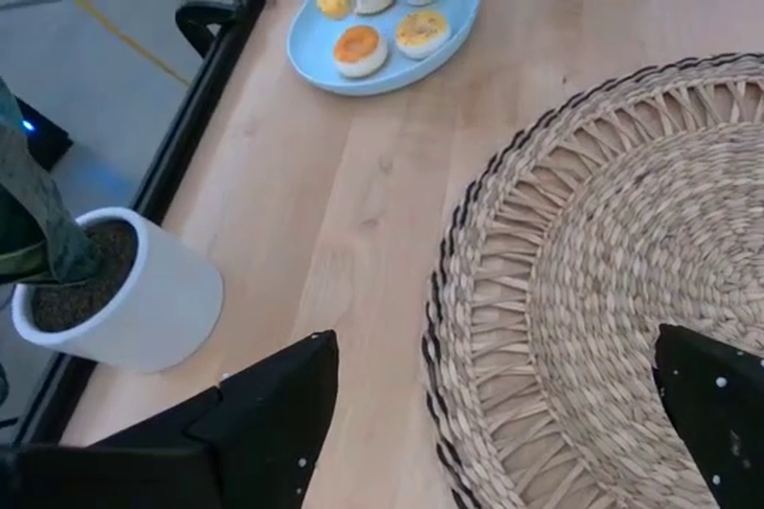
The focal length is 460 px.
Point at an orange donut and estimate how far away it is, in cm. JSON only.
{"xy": [357, 43], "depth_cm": 40.4}
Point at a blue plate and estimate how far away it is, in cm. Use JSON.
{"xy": [316, 30], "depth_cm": 44.5}
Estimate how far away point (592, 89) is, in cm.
33.4
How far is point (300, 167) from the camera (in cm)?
38.0
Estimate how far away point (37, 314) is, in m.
0.277
